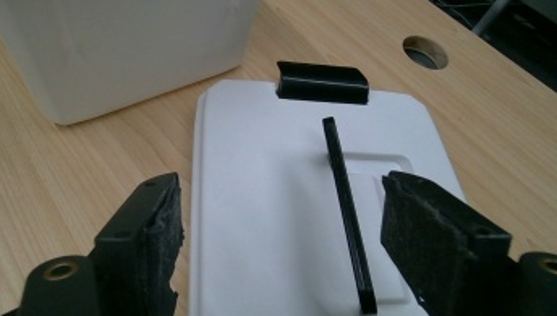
which is deeper the handle at (347, 213) or the point at (551, 188)
Return JSON.
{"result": "point at (551, 188)"}

which is deeper the lid at (266, 245) or the point at (97, 164)
Return JSON.
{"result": "point at (97, 164)"}

which is deeper the point at (227, 72) or the point at (20, 104)
Return JSON.
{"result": "point at (227, 72)"}

which is deeper the point at (266, 128) or the point at (264, 4)
Return JSON.
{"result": "point at (264, 4)"}

Guess how far the point at (523, 149) is from the lens. (Unit: m) Return JSON.
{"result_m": 0.324}

How far is the lid at (266, 245) to the handle at (347, 213) in m? Return JSON.
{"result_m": 0.047}

Can you measure the point at (20, 104) to the point at (551, 188) in m? Return JSON.
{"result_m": 0.414}

